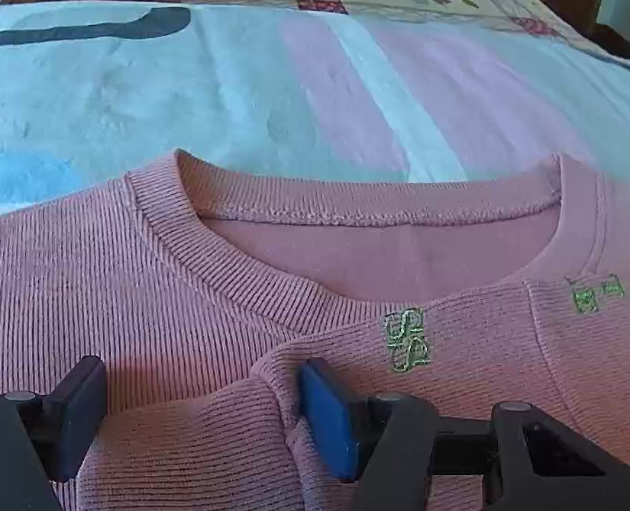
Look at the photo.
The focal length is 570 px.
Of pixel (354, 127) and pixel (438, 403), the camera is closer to pixel (438, 403).
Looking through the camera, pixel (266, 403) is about 14.1cm away.
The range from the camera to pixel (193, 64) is 28.1cm.
